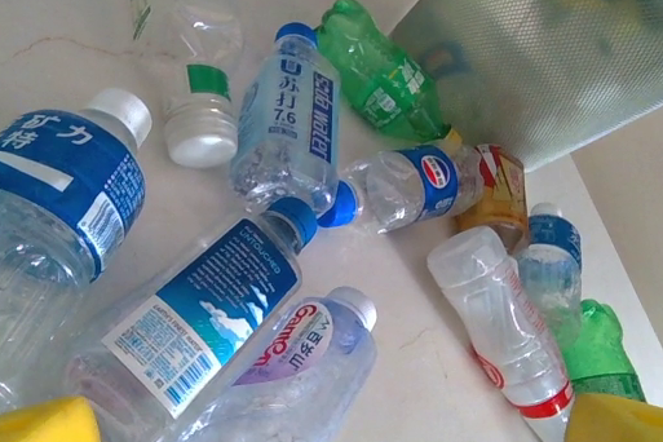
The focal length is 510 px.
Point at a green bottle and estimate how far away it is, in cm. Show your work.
Location: (387, 85)
Edges: (352, 104), (405, 53)
Span in pixels = sqrt((405 - 352)**2 + (104 - 53)**2) = 74 px
True span ~ 5.9 cm
Distance from the camera = focal length * true span / span in pixels = 510 * 5.9 / 74 = 40.7 cm
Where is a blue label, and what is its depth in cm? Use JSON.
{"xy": [56, 159], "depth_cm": 18.8}
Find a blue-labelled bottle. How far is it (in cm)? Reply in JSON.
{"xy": [288, 123], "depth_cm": 29.1}
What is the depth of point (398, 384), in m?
0.331
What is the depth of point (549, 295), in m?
0.417
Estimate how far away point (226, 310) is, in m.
0.213
